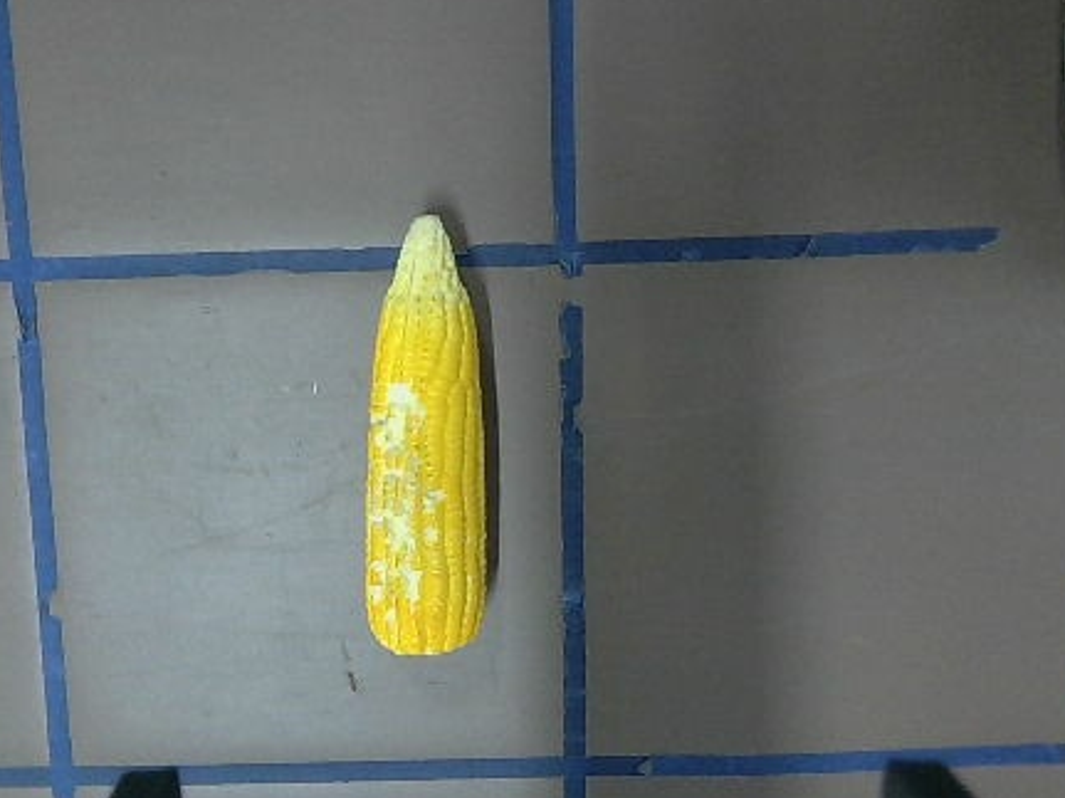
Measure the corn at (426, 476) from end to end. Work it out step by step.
Actual size ~ 18.1 cm
Endpoints: (426, 216), (426, 653)
Apparent size = 653 - 216 = 437 px
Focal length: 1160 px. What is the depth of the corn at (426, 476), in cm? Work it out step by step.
Distance from the camera = focal length * actual size / apparent size = 1160 * 18.1 / 437 = 48.0 cm
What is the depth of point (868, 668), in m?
0.53
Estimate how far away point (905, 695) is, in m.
0.54
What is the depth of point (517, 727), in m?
0.54
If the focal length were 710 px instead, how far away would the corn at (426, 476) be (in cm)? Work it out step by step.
Distance from the camera = focal length * actual size / apparent size = 710 * 18.1 / 437 = 29.4 cm
